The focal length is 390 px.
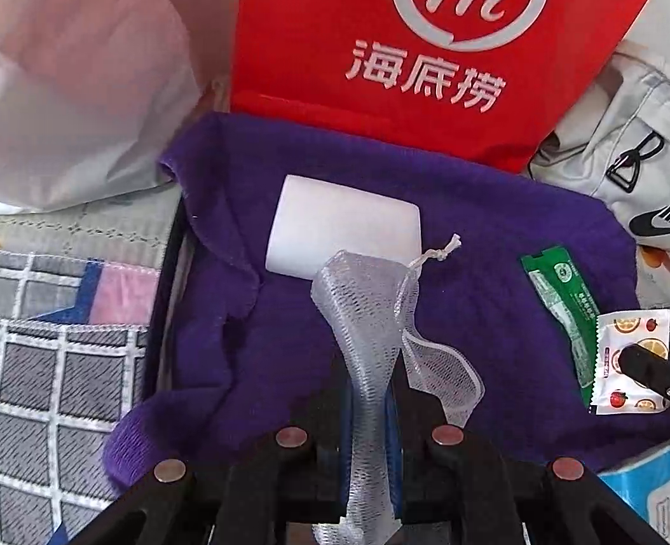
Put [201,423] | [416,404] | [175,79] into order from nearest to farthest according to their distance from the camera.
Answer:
[416,404]
[201,423]
[175,79]

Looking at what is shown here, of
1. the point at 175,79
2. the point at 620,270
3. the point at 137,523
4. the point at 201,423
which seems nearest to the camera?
the point at 137,523

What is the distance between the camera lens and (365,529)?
10.8 centimetres

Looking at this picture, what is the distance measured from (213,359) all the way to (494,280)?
0.617 feet

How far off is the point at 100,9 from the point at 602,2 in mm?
259

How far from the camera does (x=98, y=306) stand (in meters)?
0.19

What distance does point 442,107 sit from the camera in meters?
0.23

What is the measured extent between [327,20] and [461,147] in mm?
130

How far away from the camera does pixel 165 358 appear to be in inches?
6.47

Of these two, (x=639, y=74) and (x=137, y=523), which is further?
(x=639, y=74)

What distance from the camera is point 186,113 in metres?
0.22

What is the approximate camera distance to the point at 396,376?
10.9 cm

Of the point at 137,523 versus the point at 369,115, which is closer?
the point at 137,523

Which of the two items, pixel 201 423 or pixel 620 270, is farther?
pixel 620 270

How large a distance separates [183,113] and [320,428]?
20.6 centimetres

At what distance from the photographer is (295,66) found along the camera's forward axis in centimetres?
20.2

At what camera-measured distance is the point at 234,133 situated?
221 mm

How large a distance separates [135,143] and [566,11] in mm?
253

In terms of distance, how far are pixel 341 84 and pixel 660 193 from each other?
30.3 cm

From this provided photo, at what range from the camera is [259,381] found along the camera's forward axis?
0.614ft

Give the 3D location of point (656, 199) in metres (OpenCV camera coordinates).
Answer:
(0.296, -0.066, 0.267)

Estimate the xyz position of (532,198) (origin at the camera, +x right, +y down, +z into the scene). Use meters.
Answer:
(0.153, -0.057, 0.273)

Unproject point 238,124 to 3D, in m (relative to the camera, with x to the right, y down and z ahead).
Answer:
(-0.060, -0.089, 0.221)
